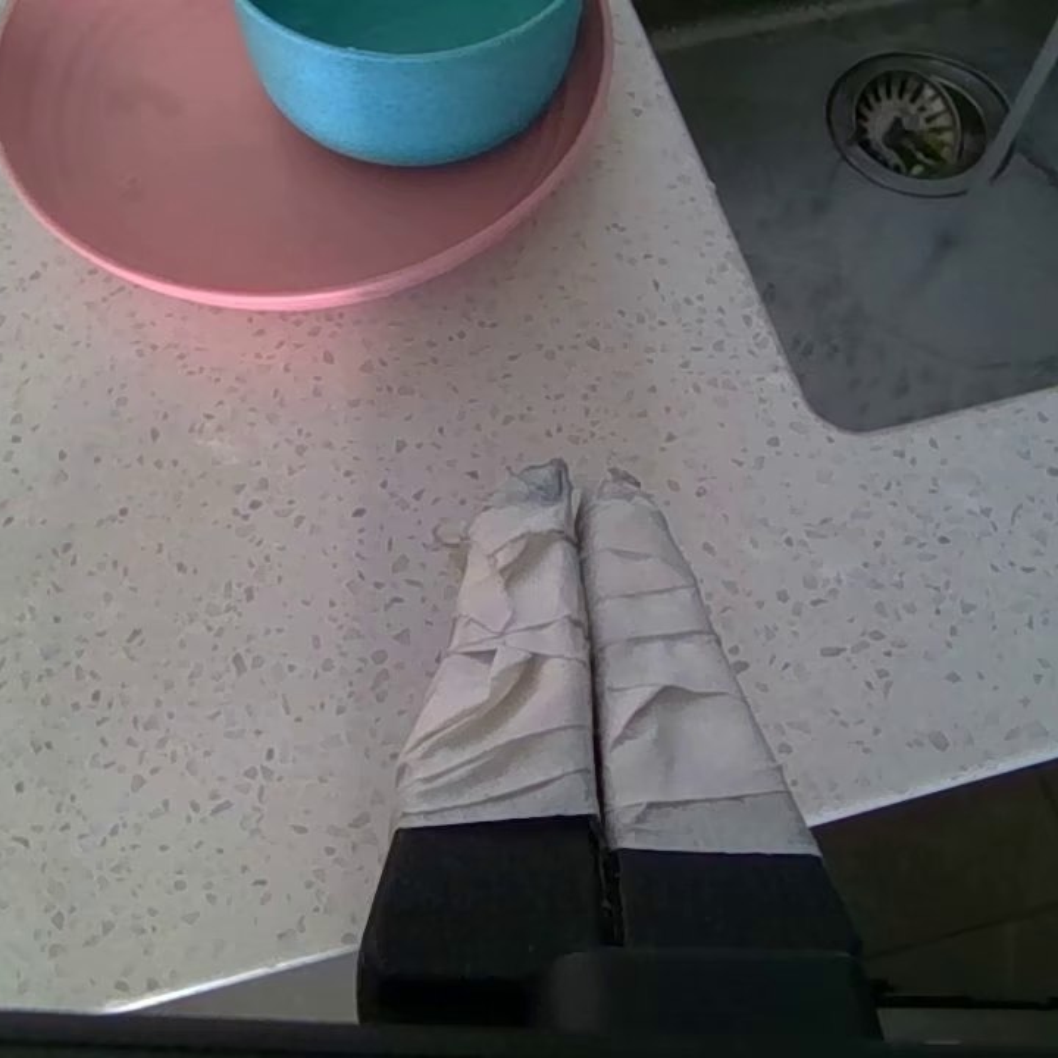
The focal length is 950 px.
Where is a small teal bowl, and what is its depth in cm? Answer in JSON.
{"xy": [407, 78], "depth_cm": 26.6}
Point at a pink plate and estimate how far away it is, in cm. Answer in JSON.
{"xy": [166, 171], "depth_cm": 31.4}
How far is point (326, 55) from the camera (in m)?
0.26
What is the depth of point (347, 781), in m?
0.26
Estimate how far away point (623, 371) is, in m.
0.29
